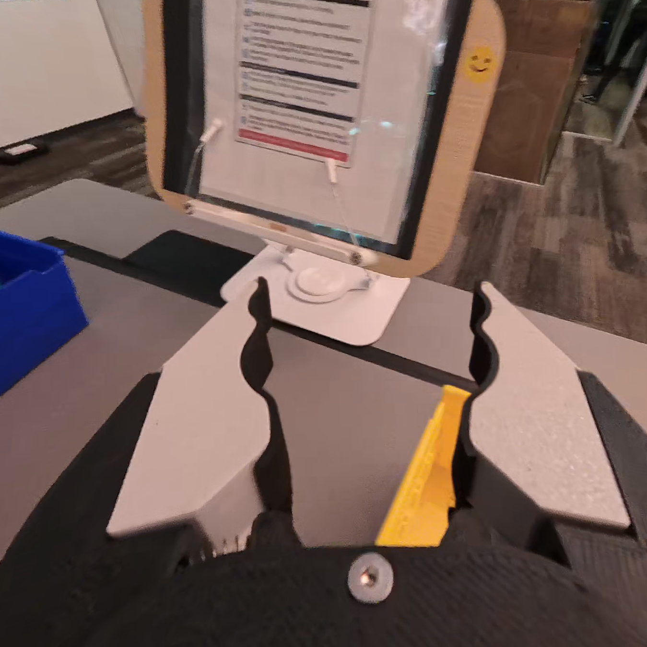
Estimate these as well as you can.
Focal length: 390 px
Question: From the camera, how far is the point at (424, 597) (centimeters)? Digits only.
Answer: 4.8

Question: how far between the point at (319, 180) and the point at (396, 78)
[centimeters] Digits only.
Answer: 10.8

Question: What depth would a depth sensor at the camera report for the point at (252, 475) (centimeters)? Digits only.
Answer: 7.1

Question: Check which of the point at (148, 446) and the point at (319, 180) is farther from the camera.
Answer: point at (319, 180)

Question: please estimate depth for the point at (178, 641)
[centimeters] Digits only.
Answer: 4.9

